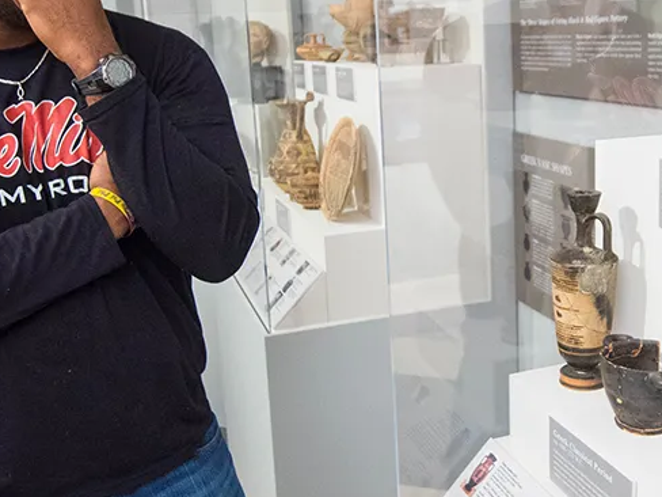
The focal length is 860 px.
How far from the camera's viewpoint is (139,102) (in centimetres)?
107

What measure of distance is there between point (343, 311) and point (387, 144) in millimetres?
499

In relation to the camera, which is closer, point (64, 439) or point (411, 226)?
point (64, 439)

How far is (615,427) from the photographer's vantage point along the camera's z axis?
1257 millimetres

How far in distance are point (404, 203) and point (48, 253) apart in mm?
1072

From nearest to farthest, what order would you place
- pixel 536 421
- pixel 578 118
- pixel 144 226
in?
1. pixel 144 226
2. pixel 536 421
3. pixel 578 118

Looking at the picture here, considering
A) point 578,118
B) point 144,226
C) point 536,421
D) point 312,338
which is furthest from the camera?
point 312,338

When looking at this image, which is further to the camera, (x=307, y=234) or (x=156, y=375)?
(x=307, y=234)

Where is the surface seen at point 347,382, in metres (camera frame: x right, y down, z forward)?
(0.05, 0.34, 2.28)

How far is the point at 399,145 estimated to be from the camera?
2.00 m

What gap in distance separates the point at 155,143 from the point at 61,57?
0.15 metres

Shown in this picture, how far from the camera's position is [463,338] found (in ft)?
6.85

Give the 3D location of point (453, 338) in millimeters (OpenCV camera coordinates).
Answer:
(300, 218, 2088)

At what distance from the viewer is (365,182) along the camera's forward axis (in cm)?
241

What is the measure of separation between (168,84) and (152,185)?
21cm

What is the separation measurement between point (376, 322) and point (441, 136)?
55cm

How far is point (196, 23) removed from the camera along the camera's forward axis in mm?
3526

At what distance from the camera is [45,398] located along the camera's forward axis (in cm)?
117

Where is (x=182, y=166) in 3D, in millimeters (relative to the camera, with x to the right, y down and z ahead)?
(-173, -102, 1100)

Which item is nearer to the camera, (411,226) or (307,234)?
(411,226)

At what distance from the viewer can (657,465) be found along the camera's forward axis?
3.71 feet

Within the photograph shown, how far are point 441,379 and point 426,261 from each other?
0.28m

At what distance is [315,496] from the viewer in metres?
2.26
